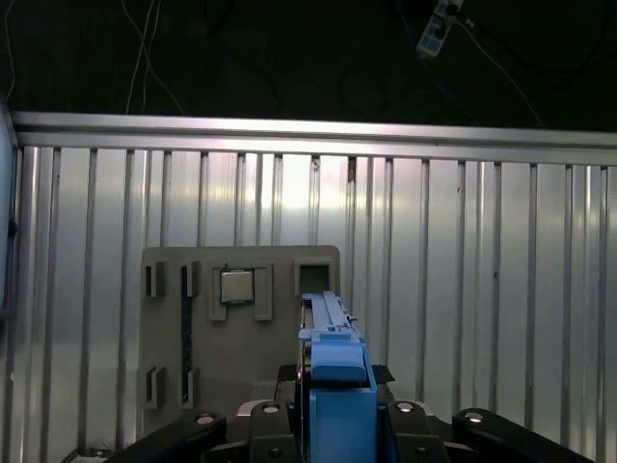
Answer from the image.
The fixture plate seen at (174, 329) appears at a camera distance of 0.40 m.
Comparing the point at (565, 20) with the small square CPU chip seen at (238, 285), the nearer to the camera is the small square CPU chip seen at (238, 285).
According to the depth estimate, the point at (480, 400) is 0.41 m from the camera.
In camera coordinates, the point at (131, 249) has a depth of 0.41 m.
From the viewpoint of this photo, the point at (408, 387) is 0.41 m away.
